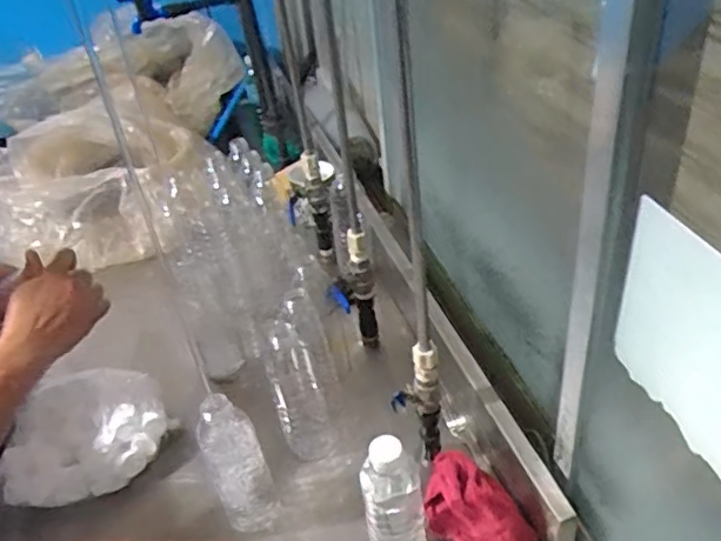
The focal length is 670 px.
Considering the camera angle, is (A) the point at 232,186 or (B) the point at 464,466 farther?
(A) the point at 232,186

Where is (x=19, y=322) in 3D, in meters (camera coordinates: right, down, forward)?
(-0.328, 0.051, 0.667)

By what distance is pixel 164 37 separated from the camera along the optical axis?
4.685 ft

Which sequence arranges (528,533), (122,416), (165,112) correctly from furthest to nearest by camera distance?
(165,112) → (122,416) → (528,533)

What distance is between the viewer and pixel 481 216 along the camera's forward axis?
0.915m

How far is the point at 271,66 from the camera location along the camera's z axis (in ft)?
4.785

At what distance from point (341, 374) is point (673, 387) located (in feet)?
1.691

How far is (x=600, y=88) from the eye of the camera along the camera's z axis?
0.470 metres

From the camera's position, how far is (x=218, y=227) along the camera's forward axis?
1.021 m

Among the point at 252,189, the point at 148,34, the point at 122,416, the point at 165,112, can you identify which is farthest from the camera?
the point at 165,112

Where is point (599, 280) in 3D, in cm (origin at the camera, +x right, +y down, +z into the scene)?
(20.6, 0.9, 56.3)

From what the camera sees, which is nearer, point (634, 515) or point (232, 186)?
point (634, 515)

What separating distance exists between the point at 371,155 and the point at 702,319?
3.156ft

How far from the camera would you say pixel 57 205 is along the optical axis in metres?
1.227

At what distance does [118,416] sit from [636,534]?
617 mm

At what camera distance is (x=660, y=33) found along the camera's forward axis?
1.425ft

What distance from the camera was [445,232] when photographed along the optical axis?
103.8cm

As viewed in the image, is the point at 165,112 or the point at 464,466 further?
the point at 165,112

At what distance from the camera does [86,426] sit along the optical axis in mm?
860

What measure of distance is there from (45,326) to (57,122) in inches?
28.26

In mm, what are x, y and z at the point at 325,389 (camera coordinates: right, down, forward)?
(-49, 168, 942)

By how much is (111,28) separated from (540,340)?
1.037 m

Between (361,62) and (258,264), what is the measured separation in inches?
19.96
